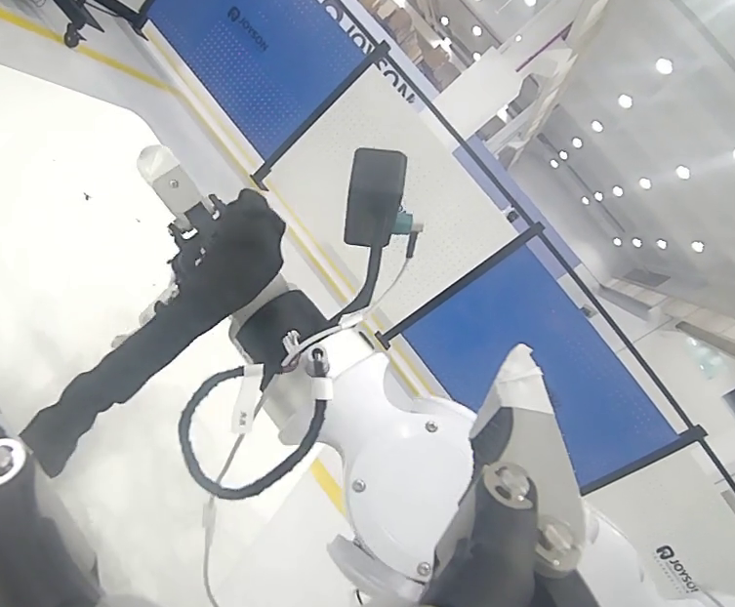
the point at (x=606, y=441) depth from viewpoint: 2.870 m
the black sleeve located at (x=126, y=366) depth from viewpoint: 0.256 m
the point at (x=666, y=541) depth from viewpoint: 2.956 m
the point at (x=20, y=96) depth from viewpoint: 0.475 m
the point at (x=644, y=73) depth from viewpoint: 5.374 m
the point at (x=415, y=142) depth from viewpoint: 2.867 m
